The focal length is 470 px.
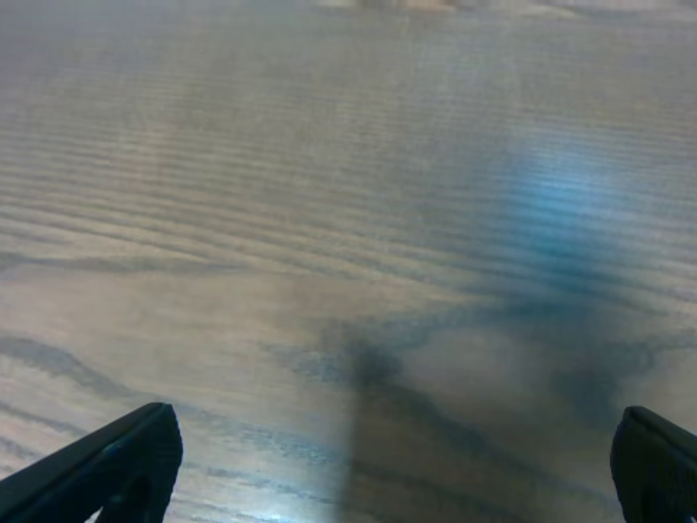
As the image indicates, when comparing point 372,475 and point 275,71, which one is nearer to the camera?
point 372,475

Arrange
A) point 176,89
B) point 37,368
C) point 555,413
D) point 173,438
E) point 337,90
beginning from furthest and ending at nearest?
point 176,89 → point 337,90 → point 37,368 → point 555,413 → point 173,438

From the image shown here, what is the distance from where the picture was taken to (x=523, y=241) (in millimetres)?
209

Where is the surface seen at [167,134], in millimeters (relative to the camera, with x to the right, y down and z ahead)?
(-100, -71, 271)

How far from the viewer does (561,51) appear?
0.25 metres

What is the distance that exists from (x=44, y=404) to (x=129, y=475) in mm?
166

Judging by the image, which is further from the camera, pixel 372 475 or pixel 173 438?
pixel 372 475

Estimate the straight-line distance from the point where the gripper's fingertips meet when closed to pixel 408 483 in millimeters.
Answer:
98

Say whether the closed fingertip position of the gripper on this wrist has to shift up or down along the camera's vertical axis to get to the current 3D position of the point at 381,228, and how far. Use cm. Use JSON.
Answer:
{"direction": "up", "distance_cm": 4.9}

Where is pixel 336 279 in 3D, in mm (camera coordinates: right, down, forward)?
(-5, 8, 217)

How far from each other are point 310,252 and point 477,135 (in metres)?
0.10

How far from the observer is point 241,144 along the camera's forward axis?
0.26 m

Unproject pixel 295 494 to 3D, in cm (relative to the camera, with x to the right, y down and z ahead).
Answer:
(-2.0, 9.0, 18.3)

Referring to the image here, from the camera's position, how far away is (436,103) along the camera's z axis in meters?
0.25

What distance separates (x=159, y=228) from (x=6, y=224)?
0.09 metres

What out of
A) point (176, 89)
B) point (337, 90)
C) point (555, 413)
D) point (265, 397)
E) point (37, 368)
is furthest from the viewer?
point (176, 89)

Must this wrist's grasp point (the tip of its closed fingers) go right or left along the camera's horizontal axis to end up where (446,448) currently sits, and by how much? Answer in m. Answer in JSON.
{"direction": "right", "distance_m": 0.030}

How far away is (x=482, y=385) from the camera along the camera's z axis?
18.7cm

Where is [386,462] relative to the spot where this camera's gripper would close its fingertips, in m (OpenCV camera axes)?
(0.007, 0.044, 0.087)

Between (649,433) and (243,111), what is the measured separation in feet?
0.82

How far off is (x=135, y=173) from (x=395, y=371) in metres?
0.18

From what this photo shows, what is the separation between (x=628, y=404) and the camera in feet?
0.57

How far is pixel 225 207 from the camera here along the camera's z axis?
0.24 m

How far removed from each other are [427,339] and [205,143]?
0.531 feet

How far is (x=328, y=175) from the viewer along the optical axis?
0.24 m

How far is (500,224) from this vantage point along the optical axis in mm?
215

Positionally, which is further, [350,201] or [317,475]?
[350,201]
